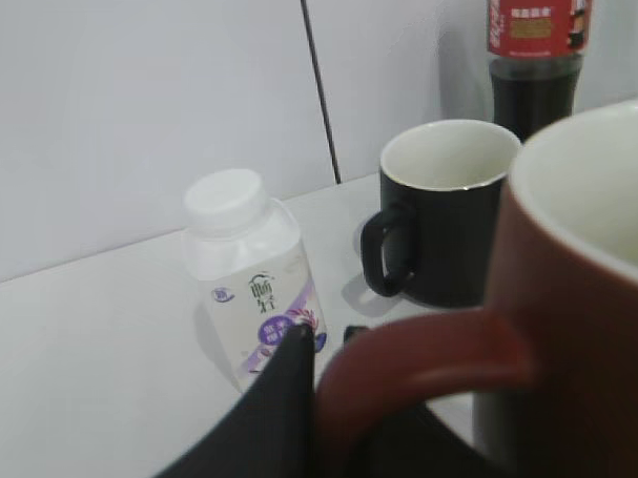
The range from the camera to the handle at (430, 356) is 7.7 centimetres.
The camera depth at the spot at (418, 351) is 7.7 centimetres.
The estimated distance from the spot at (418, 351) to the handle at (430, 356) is 0.2 centimetres.
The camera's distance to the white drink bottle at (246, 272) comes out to 24.0 centimetres.
